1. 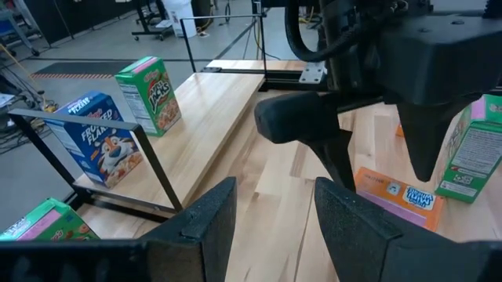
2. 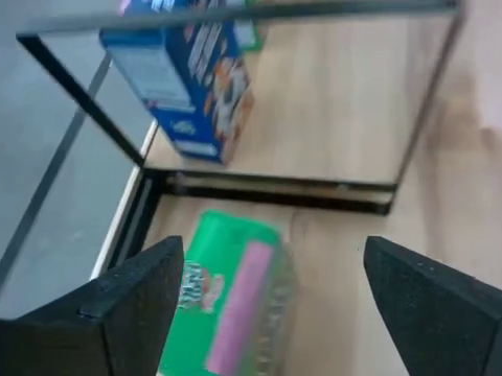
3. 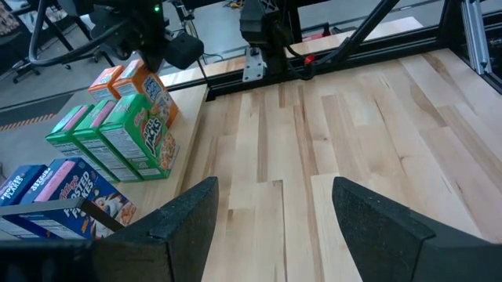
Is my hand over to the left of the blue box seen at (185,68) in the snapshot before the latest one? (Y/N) N
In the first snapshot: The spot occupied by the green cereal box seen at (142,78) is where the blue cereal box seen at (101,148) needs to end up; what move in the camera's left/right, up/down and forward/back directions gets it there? right by 3.1 centimetres, up by 10.9 centimetres, forward by 5.5 centimetres
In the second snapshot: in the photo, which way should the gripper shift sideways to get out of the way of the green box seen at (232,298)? right
